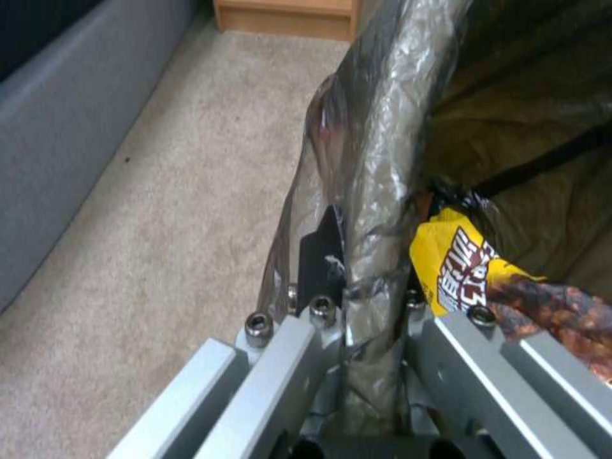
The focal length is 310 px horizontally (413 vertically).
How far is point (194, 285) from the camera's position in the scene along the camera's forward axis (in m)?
0.503

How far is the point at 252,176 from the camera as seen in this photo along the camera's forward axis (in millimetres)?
615

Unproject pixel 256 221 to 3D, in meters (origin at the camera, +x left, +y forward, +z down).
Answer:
(0.087, 0.560, -0.016)

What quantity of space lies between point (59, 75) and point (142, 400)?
405mm

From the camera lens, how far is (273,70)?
0.791 m

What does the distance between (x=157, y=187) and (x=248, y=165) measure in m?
0.180

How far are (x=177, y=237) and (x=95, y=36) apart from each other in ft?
1.010

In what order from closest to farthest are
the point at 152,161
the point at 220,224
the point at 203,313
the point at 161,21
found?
the point at 203,313 → the point at 220,224 → the point at 152,161 → the point at 161,21

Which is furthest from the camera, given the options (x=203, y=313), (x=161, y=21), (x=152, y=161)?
(x=161, y=21)

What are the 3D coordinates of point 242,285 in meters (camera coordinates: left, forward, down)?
(0.100, 0.500, 0.062)

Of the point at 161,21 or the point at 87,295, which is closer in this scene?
the point at 87,295

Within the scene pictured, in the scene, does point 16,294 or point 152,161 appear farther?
point 152,161

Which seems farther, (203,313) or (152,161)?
(152,161)

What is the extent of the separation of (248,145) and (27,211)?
38.0 centimetres

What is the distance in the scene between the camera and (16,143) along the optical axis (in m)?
0.445

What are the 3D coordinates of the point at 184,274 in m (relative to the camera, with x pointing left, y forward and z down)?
(0.199, 0.514, 0.051)

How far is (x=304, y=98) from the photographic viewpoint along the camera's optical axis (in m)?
0.732

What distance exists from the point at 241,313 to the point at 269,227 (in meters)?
0.130

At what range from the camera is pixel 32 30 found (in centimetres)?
46.5

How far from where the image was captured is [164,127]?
69.5 centimetres

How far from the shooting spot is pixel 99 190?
0.609 meters

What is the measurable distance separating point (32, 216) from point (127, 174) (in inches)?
6.75

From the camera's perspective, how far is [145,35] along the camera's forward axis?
0.696m
